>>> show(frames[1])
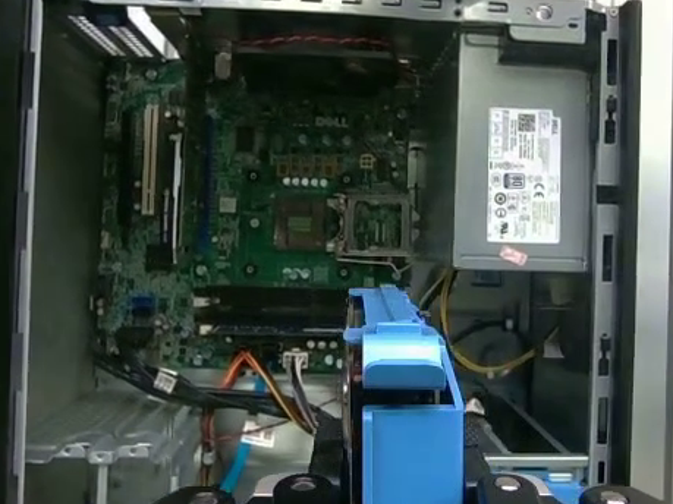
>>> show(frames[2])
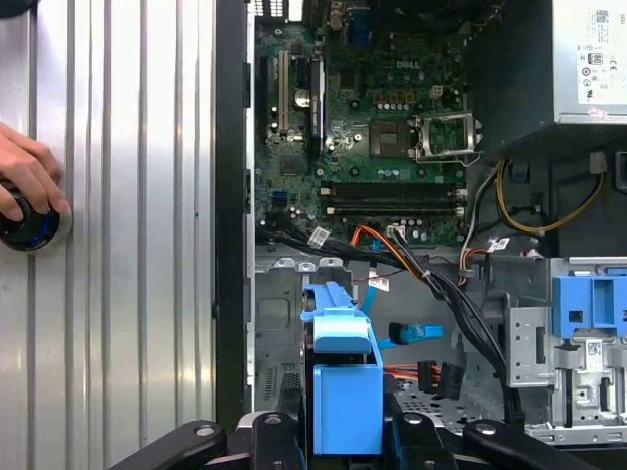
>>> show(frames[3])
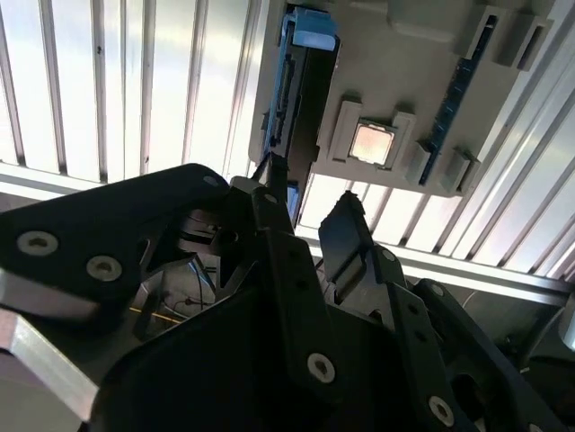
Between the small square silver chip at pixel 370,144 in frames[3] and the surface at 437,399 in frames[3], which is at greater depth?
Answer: the small square silver chip at pixel 370,144 in frames[3]
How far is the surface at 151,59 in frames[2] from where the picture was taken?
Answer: ~44.9 centimetres
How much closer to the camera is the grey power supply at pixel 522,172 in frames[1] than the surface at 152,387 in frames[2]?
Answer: 10.6 centimetres
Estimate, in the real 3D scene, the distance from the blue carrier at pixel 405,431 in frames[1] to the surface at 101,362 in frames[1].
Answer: ~36.6 centimetres
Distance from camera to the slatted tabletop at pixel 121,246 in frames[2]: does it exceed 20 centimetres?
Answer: yes
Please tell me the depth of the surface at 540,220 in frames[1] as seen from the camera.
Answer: ~33.0 centimetres
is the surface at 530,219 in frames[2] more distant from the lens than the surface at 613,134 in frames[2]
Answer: yes
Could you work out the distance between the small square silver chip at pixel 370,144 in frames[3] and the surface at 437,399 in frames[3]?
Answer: ~26.7 centimetres
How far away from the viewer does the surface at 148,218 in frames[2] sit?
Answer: ~44.3 centimetres
